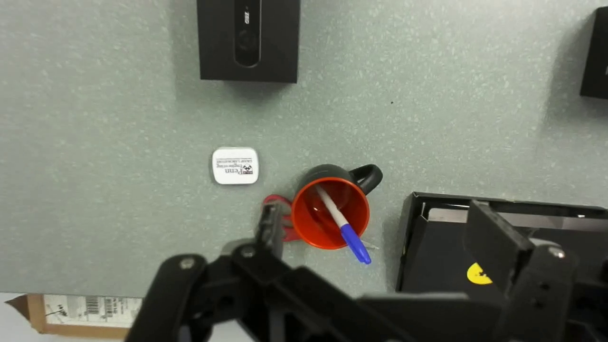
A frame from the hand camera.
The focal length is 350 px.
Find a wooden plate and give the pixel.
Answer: I don't see any wooden plate in this image.
Point to a marker.
Answer: column 354, row 242
